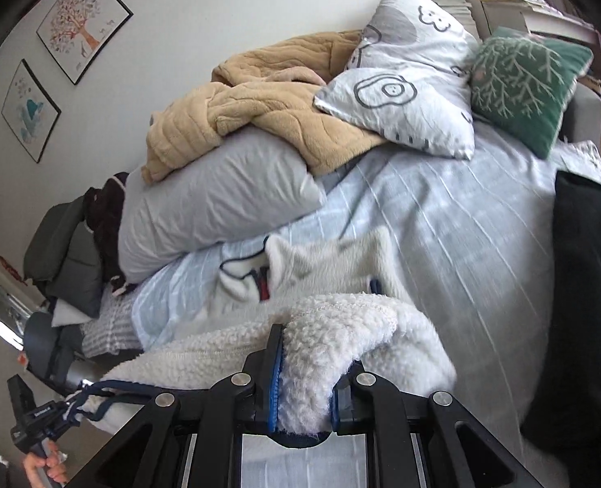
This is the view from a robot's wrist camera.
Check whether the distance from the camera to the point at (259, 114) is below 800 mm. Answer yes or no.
yes
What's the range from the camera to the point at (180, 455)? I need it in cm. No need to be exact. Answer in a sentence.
Measured from the camera, the point at (180, 455) is 5 cm away.
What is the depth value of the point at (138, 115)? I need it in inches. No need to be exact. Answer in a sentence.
The point at (138, 115) lies at roughly 36 in from the camera.
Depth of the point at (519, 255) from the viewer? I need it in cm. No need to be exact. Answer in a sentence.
The estimated depth of the point at (519, 255) from the camera is 24 cm.
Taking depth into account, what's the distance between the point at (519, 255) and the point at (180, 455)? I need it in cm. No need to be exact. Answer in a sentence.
The vector from the point at (519, 255) to the point at (180, 455) has a length of 38 cm.
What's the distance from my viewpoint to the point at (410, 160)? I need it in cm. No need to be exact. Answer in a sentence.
In this image, the depth of the point at (410, 160) is roughly 49 cm.
